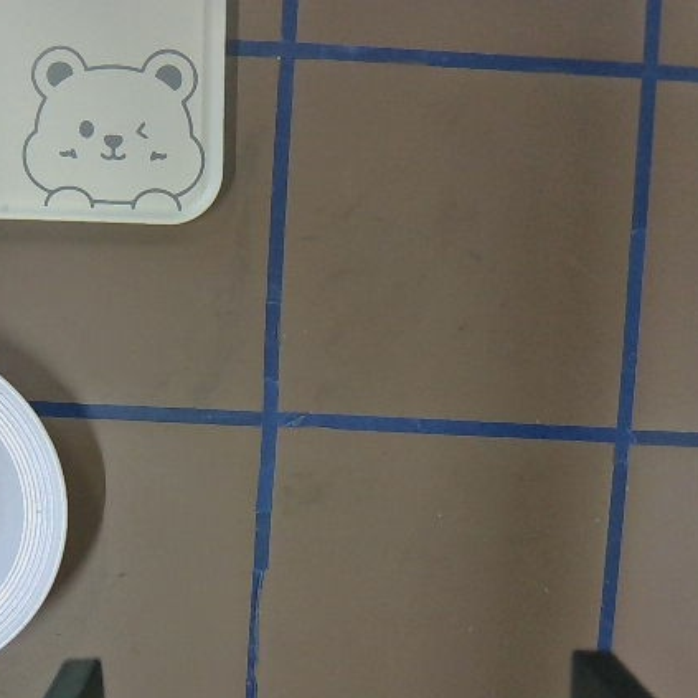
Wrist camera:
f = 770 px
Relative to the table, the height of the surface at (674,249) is 0.0 centimeters.
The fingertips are 35.4 centimeters off the table.
